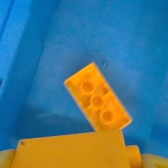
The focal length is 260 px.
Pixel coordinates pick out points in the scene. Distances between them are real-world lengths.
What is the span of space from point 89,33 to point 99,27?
1.1cm

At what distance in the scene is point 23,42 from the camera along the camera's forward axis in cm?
15.1

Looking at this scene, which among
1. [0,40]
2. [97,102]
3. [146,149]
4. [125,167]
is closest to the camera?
[125,167]

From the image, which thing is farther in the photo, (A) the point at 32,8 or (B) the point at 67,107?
(B) the point at 67,107

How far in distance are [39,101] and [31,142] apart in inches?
6.20

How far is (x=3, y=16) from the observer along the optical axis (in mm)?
140

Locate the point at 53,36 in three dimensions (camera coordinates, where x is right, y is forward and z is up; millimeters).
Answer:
(-31, 251, 48)

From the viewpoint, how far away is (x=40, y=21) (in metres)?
0.187

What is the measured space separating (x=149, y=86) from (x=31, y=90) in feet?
0.386

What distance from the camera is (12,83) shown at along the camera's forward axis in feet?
0.526

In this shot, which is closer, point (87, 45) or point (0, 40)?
point (0, 40)

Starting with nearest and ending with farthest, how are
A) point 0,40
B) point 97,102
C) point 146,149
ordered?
1. point 0,40
2. point 97,102
3. point 146,149

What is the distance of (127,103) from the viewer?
0.256 metres

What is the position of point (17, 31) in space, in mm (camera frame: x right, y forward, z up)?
(-37, 141, 29)

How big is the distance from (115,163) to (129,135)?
0.598ft

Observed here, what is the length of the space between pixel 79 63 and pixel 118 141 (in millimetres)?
171

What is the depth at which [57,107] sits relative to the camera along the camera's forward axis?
249 mm

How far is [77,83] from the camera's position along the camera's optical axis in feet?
0.756

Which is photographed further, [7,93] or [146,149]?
[146,149]

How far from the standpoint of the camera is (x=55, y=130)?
0.248 m

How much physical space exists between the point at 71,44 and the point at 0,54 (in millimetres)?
120

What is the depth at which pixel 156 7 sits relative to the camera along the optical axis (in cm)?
26.2

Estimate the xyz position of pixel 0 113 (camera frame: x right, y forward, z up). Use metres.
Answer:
(-0.050, 0.154, -0.018)
